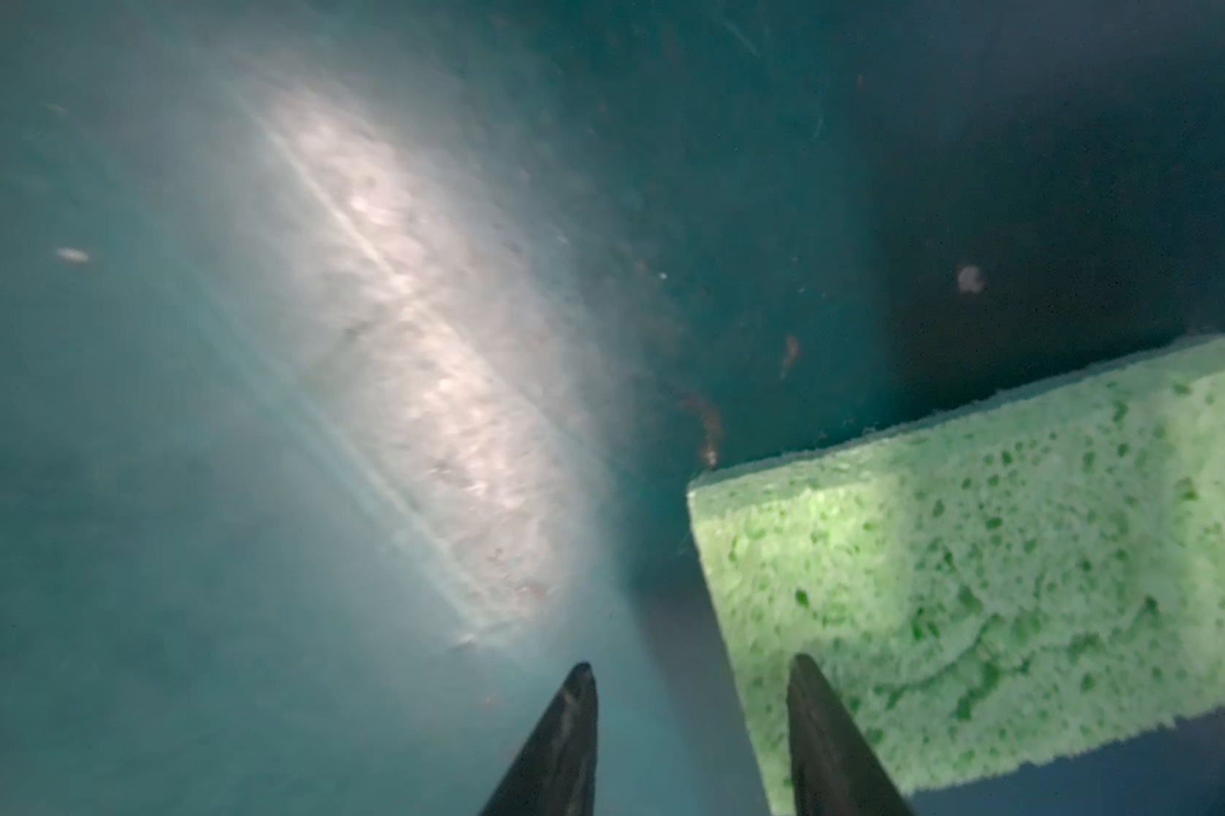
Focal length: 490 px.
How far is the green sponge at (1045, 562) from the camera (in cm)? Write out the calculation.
Actual size ≈ 6.8 cm
Opposite edges: (999, 397), (1097, 745)
Size in the image = √((1097 - 999)² + (745 - 397)²) = 362 px
Depth = focal length · actual size / size in the image = 490 · 6.8 / 362 = 9.2 cm
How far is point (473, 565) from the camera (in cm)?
11.0
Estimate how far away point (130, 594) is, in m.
0.109
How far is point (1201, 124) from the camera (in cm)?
9.6
